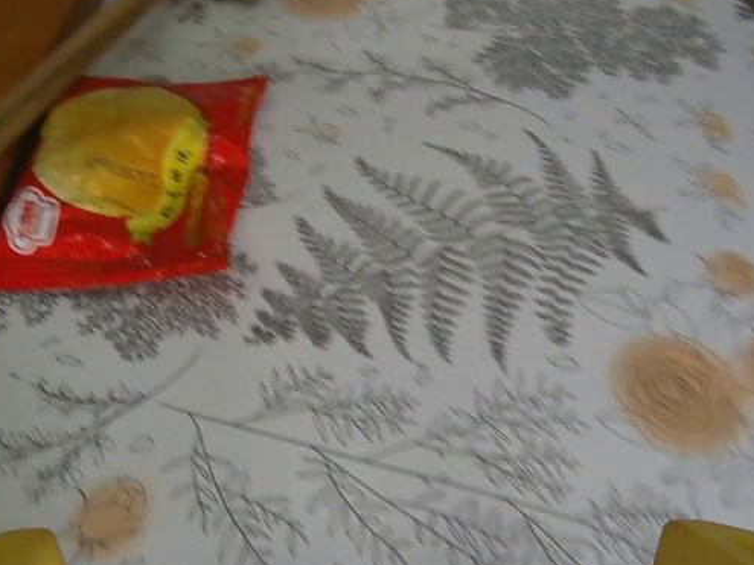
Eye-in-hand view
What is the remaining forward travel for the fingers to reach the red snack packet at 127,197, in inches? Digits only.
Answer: 5.2
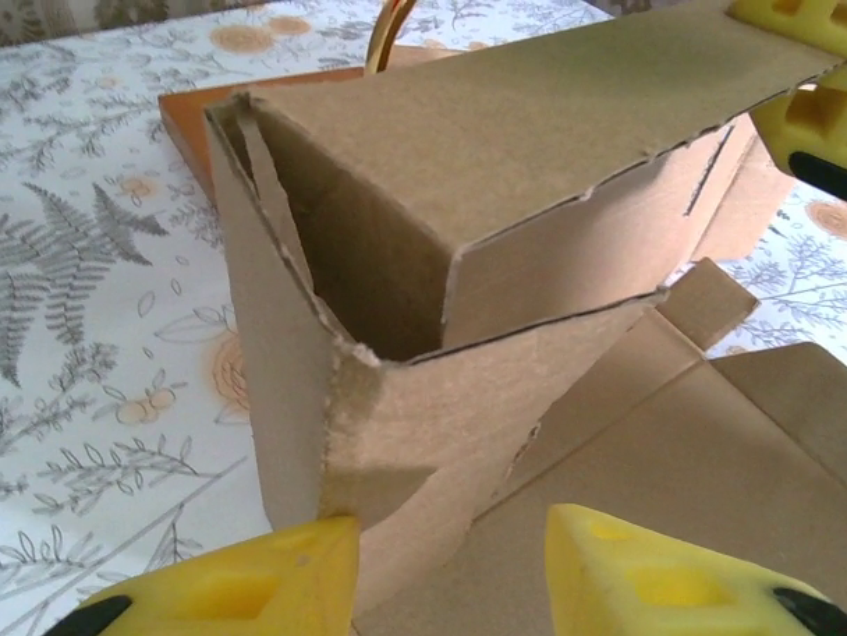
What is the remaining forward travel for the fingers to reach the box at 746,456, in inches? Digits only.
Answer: 4.2
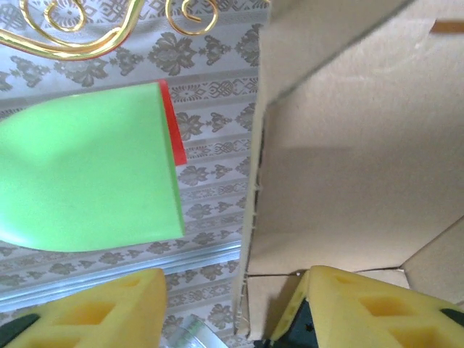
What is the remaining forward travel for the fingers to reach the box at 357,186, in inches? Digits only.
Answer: 1.9
